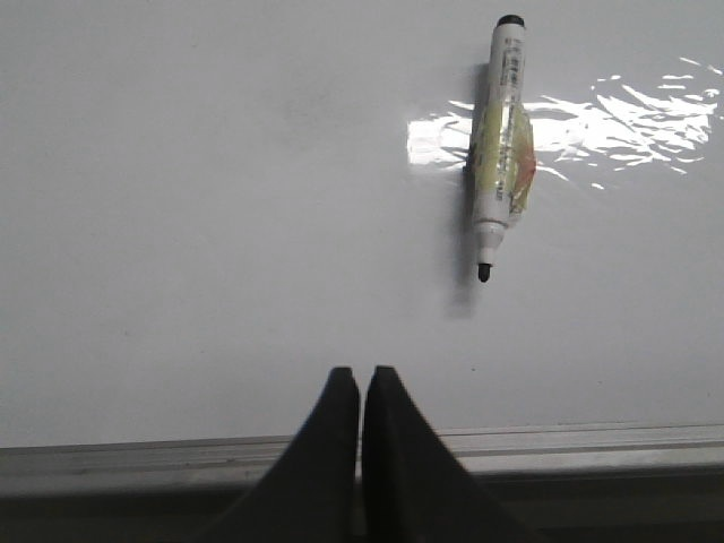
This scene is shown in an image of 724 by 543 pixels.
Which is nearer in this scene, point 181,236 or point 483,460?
point 483,460

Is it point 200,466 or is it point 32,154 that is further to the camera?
point 32,154

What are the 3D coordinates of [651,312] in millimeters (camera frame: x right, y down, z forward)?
(128, 28, 250)

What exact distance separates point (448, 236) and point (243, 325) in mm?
101

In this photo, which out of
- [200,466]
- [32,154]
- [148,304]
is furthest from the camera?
[32,154]

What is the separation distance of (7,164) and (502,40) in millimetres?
239

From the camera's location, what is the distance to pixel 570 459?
0.737ft

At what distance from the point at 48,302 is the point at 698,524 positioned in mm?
293

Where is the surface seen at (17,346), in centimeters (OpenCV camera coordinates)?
(-14.6, 4.1, 23.8)

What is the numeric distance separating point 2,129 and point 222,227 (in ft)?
0.389

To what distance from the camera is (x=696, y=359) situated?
24.4 centimetres

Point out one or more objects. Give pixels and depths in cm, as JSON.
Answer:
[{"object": "white marker", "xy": [498, 148], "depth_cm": 24.3}, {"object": "whiteboard", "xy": [205, 204], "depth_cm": 26.2}]

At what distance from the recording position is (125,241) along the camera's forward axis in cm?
25.5

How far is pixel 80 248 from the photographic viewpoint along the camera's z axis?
25.3 centimetres

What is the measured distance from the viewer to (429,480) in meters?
0.074

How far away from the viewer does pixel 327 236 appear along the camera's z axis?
0.259 metres

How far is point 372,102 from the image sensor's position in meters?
0.281

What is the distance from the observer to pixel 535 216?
0.263 metres
